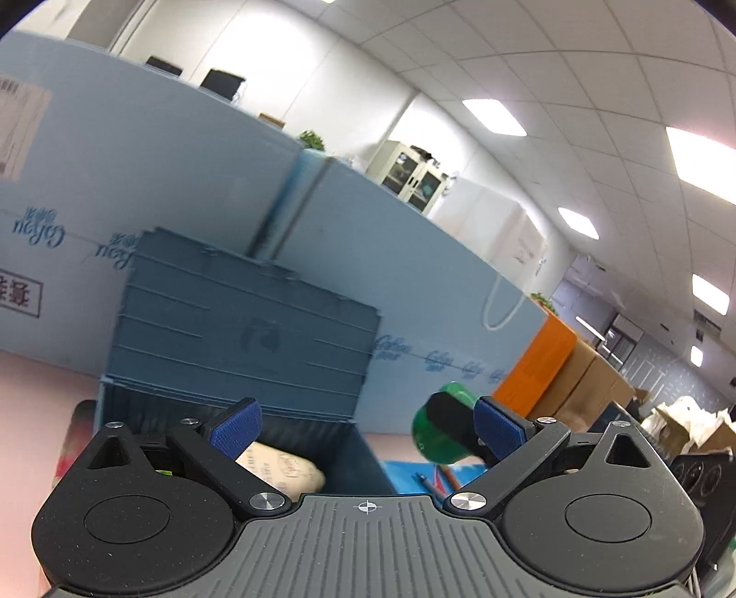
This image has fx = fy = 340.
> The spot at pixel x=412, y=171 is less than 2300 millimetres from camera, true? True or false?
False
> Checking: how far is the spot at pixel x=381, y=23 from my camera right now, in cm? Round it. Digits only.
231
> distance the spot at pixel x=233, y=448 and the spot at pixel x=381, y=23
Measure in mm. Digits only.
3551
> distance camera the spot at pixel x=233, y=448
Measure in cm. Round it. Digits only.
11
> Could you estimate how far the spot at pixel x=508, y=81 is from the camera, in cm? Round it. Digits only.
226
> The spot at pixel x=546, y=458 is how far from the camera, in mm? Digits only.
74
